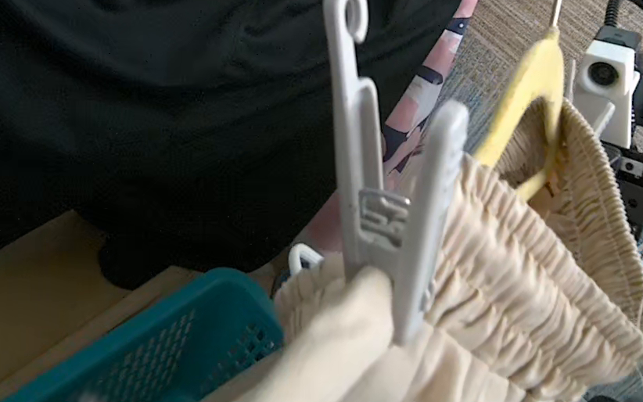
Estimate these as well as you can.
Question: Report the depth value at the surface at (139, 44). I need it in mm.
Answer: I'd estimate 362 millimeters.

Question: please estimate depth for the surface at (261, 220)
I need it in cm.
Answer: I'd estimate 49.1 centimeters.

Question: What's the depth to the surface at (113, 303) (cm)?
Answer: Its depth is about 50.6 centimeters.

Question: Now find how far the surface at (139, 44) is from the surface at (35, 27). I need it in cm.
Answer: That's roughly 6.1 centimeters.

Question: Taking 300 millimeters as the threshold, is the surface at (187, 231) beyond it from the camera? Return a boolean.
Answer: true

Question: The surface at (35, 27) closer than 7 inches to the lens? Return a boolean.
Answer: false

